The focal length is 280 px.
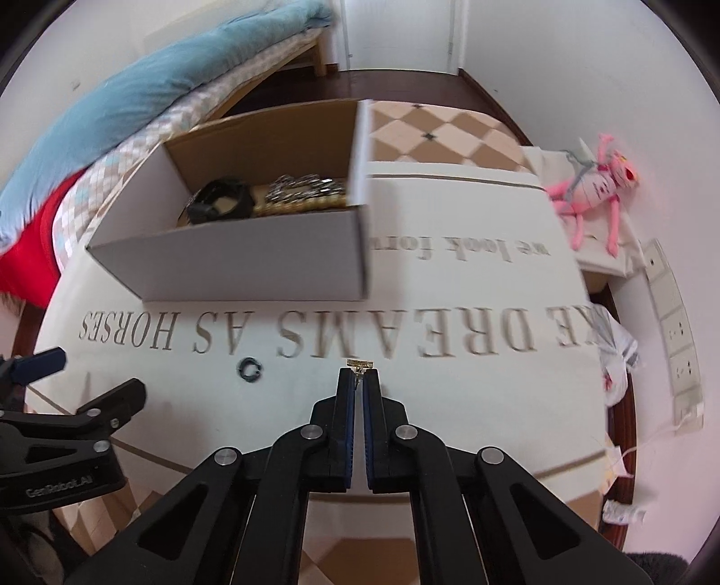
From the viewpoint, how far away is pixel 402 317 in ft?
0.505

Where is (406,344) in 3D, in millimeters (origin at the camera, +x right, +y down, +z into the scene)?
(26, 20, 147)

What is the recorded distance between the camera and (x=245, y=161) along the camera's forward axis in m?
0.193

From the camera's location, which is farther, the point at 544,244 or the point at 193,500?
the point at 544,244

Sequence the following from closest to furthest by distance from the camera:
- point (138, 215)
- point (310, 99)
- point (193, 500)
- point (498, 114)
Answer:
point (193, 500), point (138, 215), point (498, 114), point (310, 99)

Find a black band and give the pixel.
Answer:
(221, 205)

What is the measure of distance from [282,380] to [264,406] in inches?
0.69

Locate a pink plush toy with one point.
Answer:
(590, 184)

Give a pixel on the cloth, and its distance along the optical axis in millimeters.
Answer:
(473, 405), 129 millimeters

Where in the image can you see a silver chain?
[301, 184]

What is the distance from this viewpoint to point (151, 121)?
36.8 cm

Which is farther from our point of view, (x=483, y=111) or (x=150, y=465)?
(x=483, y=111)

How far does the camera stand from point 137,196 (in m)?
0.150

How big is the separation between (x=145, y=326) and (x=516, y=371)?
24.9 centimetres

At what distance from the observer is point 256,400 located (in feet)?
0.448

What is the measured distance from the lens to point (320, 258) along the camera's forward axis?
0.125m

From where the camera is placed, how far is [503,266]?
16.6 centimetres

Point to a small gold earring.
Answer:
(358, 363)

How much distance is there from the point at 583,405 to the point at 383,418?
0.137 m

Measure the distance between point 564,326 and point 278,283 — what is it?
0.178 meters

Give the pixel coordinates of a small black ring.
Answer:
(250, 369)

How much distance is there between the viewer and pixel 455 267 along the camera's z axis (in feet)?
0.550

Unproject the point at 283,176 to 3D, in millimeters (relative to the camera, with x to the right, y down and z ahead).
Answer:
(-61, -108, 208)
